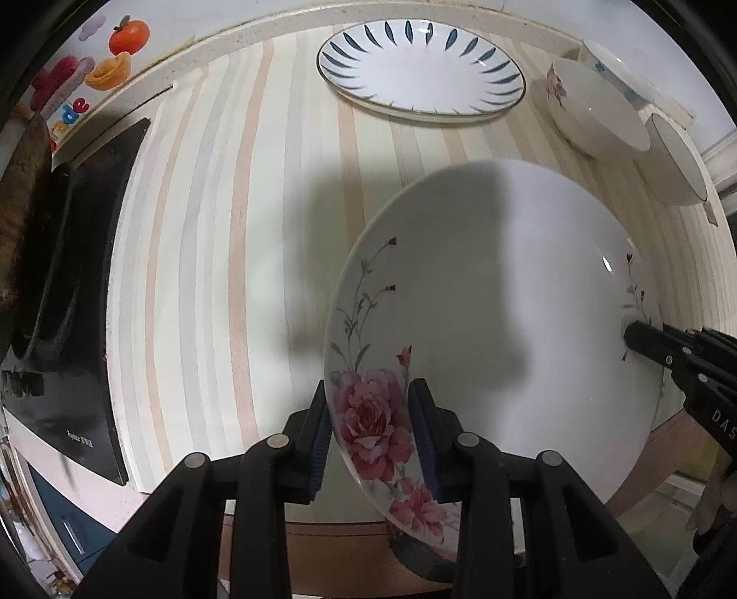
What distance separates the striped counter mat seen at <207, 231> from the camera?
The camera is 19.1 centimetres from the striped counter mat seen at <207, 231>.
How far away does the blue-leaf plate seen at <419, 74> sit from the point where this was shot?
20.3 centimetres or so.
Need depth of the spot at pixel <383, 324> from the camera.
The spot at pixel <383, 324> sits about 13.8 centimetres away.
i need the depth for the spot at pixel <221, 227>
It's 19.0 centimetres away.
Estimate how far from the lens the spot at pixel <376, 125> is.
About 19.6 centimetres.
